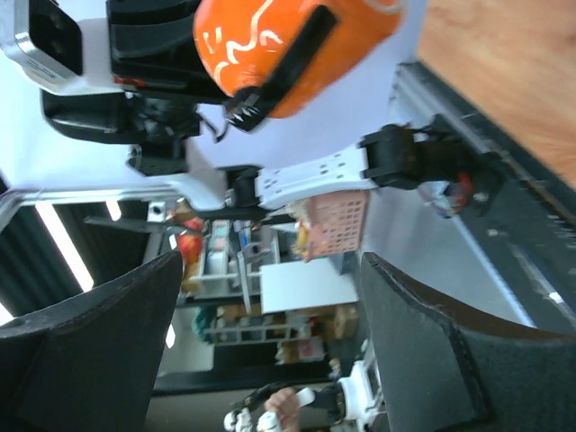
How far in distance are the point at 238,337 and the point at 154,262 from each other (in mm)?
5340

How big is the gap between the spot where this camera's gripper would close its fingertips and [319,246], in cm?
95.2

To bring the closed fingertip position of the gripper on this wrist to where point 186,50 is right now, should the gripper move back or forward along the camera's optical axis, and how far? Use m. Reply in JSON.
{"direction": "forward", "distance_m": 0.100}

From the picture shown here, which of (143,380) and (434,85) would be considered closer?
(143,380)

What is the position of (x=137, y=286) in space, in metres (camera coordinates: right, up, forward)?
(-0.043, -0.021, 0.102)

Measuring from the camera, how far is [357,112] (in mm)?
819

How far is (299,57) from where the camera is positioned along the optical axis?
0.168m

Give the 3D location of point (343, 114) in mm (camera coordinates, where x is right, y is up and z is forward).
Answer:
(136, 232, 819)

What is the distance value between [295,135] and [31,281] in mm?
3073

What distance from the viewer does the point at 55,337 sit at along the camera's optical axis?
0.066m

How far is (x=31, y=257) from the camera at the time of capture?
2.900 meters

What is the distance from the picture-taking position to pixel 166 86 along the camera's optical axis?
0.862 feet

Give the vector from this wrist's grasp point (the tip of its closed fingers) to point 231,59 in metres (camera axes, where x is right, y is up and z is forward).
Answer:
(-0.022, 0.102, 0.038)

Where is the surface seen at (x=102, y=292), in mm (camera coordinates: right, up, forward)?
(-51, -22, 96)

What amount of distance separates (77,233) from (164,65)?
3.600 m

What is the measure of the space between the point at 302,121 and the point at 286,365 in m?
4.213

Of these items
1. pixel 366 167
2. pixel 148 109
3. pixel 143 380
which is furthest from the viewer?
pixel 366 167

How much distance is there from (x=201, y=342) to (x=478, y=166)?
499.8 centimetres

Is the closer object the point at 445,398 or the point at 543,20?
the point at 445,398

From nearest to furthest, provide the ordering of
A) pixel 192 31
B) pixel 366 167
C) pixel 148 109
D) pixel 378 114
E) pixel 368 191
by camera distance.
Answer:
pixel 192 31 < pixel 148 109 < pixel 366 167 < pixel 378 114 < pixel 368 191

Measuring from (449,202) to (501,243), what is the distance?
131mm

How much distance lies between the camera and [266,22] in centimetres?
16.8

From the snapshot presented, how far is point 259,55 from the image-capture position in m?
0.178

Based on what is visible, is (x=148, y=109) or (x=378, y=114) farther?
(x=378, y=114)

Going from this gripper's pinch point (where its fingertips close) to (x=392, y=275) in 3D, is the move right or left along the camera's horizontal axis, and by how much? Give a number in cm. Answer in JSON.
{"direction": "right", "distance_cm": 4.1}

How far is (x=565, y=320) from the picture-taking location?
362 mm

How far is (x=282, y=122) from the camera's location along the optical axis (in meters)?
0.817
